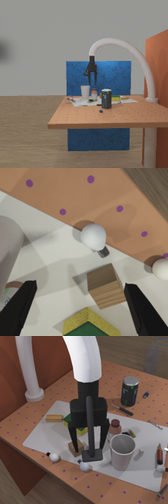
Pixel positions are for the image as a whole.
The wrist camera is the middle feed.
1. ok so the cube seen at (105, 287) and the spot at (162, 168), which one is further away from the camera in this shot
spot at (162, 168)
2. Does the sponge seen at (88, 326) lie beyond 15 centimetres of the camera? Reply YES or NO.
YES
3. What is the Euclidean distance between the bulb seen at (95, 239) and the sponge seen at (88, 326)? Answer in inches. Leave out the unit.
6.1
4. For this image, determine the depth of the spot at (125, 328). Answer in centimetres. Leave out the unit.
31.9
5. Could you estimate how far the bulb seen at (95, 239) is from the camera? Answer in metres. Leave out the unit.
0.183
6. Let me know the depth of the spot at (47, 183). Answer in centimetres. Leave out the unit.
18.2
